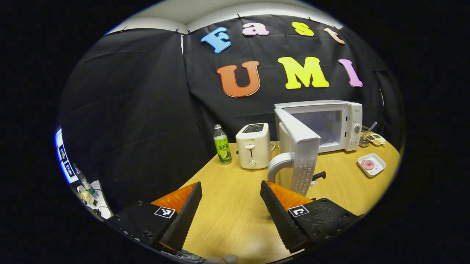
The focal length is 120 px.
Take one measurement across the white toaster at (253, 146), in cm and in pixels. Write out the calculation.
Physical size ≈ 12.2 cm
Edges: (238, 148), (270, 144)
Size in pixels = √((270 - 238)² + (148 - 144)²) = 32 px
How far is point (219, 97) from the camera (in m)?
0.767
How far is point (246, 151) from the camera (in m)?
0.419
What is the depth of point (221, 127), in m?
0.828
